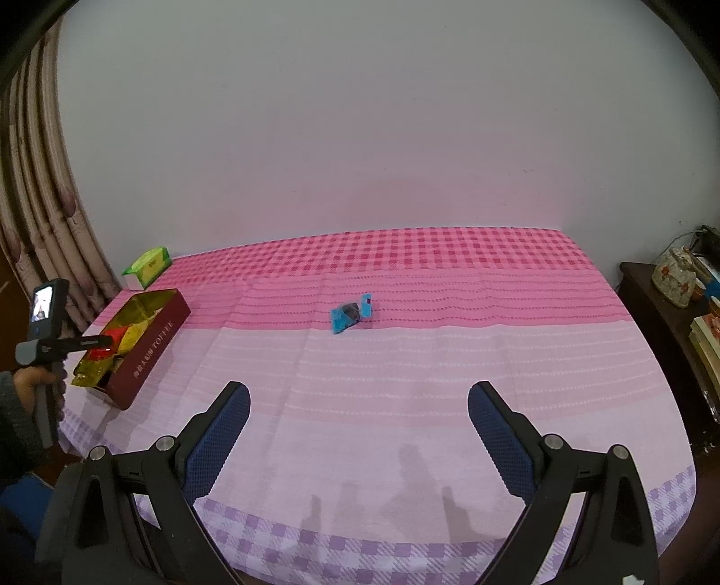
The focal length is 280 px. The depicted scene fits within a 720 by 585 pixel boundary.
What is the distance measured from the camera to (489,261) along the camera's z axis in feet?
1.41

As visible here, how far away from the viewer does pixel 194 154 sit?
51.0 cm

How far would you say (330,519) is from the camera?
0.17 meters

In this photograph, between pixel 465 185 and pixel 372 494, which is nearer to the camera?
pixel 372 494

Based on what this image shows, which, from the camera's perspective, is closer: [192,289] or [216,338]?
[216,338]

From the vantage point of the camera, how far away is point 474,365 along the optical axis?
27.7 cm

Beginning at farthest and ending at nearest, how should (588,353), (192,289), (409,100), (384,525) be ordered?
(192,289)
(409,100)
(588,353)
(384,525)

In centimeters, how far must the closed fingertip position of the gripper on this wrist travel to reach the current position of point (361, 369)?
17.6

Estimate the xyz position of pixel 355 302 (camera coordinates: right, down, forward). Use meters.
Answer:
(-0.005, -0.003, 0.367)

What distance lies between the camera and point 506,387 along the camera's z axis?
246mm

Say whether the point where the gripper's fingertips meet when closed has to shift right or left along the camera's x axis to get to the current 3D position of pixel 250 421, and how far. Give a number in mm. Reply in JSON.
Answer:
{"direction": "left", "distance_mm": 118}

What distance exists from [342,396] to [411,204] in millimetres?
417

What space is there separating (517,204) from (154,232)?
98.8 centimetres

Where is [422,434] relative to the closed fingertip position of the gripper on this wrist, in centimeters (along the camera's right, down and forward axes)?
(5.6, 8.1, 9.8)

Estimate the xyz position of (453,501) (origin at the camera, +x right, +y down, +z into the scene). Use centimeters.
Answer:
(7.5, 15.7, 17.0)

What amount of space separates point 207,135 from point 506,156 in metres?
0.65

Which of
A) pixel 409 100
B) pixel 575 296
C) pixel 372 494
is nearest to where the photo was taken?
pixel 372 494

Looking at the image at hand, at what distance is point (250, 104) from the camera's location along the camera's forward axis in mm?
432

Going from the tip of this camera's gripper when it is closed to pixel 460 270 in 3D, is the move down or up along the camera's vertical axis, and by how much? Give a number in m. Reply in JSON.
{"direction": "up", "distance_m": 0.091}

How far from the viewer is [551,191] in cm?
44.8

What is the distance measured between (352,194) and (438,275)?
10.26 inches

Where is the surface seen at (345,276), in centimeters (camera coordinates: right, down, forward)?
(-2.3, -4.8, 45.7)

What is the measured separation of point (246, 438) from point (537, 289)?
43.0 cm

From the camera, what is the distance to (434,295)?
0.38 meters

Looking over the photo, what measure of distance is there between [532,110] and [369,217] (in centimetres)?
42.5

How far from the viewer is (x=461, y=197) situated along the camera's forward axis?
50.6cm

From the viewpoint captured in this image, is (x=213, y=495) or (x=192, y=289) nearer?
(x=213, y=495)
